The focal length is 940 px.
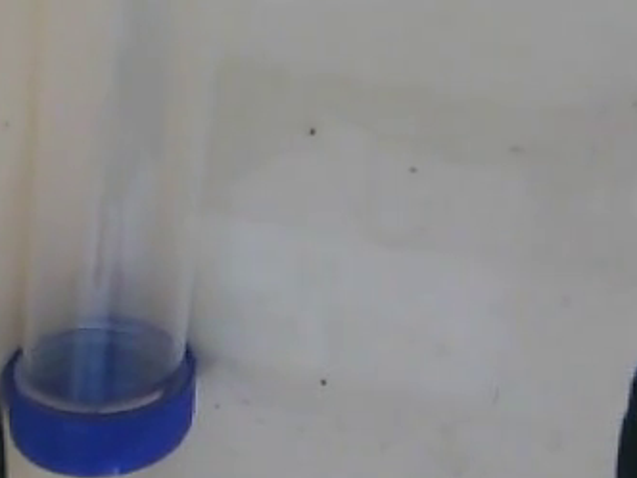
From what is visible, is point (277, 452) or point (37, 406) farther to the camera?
point (277, 452)

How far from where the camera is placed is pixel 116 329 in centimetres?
18.5

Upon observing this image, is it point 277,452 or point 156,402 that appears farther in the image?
point 277,452

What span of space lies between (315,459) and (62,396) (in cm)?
5.5

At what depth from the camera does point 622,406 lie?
182 millimetres

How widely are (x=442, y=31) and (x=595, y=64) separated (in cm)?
2.6

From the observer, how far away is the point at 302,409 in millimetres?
193

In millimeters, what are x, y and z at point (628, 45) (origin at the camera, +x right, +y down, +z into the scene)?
(51, -32, 155)

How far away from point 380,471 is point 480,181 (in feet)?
0.216

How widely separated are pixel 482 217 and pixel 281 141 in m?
0.039

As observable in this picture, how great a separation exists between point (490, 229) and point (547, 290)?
16mm

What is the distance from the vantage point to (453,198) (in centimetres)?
17.1

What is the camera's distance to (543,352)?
180 millimetres

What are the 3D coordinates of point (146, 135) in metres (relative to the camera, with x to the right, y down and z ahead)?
(-0.032, -0.019, 0.174)

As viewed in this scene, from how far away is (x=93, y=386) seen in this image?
17.4 cm

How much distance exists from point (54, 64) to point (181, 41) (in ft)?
0.074

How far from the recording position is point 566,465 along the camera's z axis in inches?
7.44

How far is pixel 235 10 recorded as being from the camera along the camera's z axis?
163 millimetres

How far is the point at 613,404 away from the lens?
0.182 m

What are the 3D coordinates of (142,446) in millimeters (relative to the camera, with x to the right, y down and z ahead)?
(-31, 37, 171)
